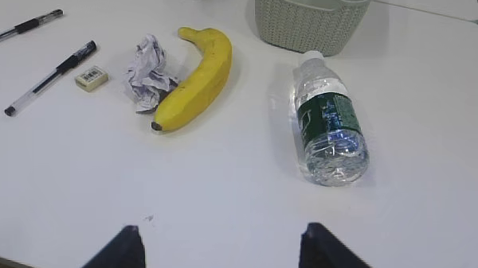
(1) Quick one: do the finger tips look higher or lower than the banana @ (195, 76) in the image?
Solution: Lower.
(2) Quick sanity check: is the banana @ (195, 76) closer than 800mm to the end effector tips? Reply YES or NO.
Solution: YES.
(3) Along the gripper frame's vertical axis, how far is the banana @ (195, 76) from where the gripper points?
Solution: Down: 31mm.
